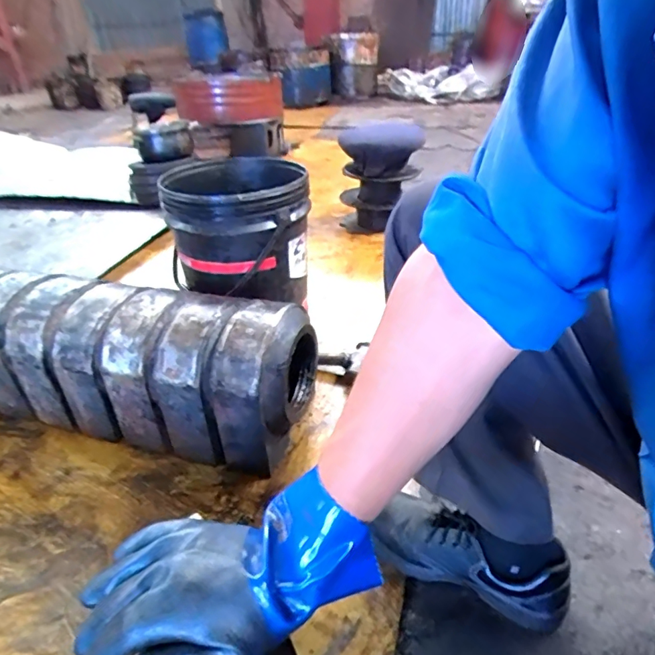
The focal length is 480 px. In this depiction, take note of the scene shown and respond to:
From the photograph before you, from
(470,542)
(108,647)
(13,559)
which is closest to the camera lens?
(108,647)

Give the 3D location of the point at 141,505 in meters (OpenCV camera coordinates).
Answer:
(-0.291, 0.278, 0.749)

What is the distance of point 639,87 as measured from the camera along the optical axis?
0.745 ft

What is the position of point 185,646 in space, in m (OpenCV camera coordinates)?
(-0.097, 0.219, 0.328)

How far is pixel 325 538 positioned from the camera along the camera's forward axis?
35.8 cm

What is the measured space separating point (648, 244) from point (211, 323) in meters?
0.615

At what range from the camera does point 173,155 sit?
2.141 metres

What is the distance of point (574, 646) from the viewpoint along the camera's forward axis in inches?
22.02

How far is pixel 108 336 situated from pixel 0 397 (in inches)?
14.54

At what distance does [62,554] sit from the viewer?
0.696 m

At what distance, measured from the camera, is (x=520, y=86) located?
0.891 ft

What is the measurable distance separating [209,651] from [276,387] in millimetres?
411

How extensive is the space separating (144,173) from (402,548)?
2039 mm

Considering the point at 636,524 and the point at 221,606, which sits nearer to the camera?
the point at 221,606

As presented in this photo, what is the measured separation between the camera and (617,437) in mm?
366

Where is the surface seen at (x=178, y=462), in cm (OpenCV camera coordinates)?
(-25.7, 23.3, 82.6)

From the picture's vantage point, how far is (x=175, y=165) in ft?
6.925

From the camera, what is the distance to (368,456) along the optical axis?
34.0 cm

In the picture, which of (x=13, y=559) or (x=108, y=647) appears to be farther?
(x=13, y=559)

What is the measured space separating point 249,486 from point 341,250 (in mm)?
1081

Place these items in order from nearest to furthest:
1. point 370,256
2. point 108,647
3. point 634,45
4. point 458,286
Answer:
1. point 634,45
2. point 458,286
3. point 108,647
4. point 370,256

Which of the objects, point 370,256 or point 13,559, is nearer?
point 13,559

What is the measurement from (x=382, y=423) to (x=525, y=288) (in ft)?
0.429
